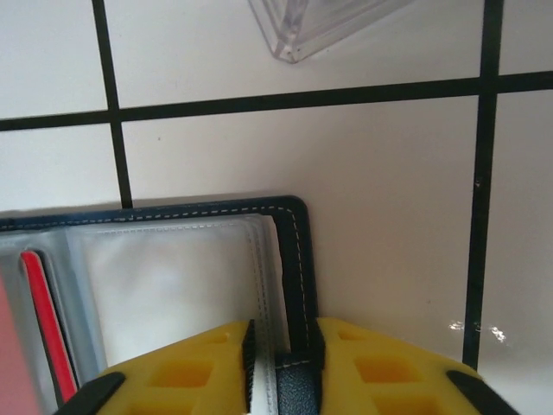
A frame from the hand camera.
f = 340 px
tool tip to the card holder at pixel x=298, y=259, distance please

2.1 cm

